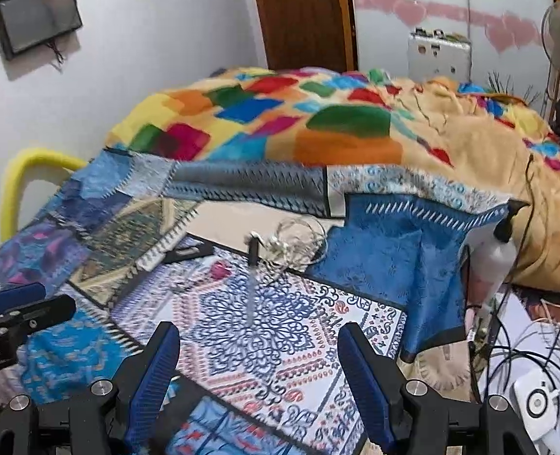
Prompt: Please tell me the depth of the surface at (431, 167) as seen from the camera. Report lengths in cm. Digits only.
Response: 42.3

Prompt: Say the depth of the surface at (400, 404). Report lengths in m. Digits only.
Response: 0.068

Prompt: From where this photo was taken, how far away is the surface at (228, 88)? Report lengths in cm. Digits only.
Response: 87.0

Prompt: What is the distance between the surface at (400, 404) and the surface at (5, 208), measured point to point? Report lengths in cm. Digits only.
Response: 139.3

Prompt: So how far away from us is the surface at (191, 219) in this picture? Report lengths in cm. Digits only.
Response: 45.5

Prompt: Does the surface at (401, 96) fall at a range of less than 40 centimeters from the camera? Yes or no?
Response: No

